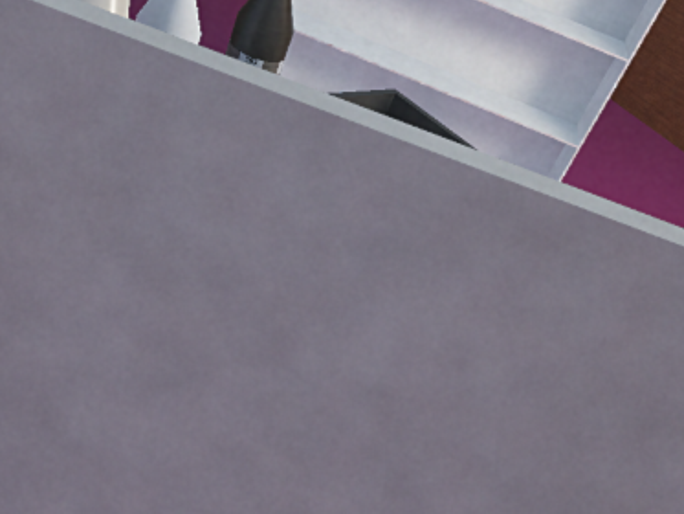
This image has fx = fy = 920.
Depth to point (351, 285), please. About 46.5 cm
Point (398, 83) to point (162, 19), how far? About 159.7 cm
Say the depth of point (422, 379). About 49.0 cm
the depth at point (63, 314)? About 49.2 cm
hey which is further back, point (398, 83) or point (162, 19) Point (398, 83)
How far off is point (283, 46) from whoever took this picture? About 118.8 cm
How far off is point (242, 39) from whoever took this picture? About 117.5 cm
